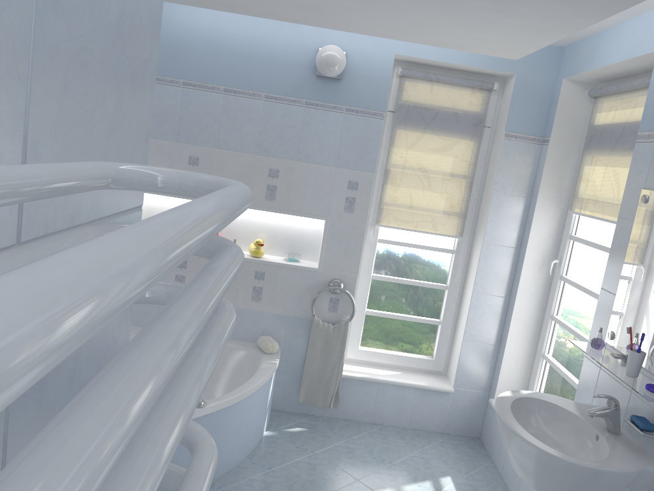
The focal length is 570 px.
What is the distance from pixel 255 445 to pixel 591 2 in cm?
279

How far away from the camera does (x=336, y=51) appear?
326 centimetres

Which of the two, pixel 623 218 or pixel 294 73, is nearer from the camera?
pixel 623 218

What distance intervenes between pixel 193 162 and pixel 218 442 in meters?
1.68

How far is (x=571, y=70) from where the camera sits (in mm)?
3302

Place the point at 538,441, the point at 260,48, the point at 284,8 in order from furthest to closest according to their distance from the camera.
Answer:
the point at 260,48 > the point at 284,8 > the point at 538,441

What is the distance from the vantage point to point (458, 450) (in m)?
3.67

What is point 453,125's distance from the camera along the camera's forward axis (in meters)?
3.70

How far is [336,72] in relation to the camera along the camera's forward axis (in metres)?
3.31

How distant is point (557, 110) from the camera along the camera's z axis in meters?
3.43

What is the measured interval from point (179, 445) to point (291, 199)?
161 cm

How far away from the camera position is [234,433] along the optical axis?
9.91 ft

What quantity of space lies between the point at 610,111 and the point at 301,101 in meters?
1.77

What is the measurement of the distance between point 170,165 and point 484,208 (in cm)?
204

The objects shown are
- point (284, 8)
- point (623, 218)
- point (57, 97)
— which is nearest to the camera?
point (57, 97)

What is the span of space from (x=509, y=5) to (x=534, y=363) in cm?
234

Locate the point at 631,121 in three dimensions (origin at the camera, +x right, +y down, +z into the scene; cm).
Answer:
(156, -64, 290)

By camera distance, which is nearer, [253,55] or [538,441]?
[538,441]

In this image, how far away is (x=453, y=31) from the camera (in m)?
2.67

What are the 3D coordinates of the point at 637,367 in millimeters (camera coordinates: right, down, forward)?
(1146, 451, 2090)

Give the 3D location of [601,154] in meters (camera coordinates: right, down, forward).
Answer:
(1.53, -0.51, 3.16)

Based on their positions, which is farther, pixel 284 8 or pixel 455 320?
pixel 455 320

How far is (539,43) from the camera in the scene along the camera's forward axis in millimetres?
2644
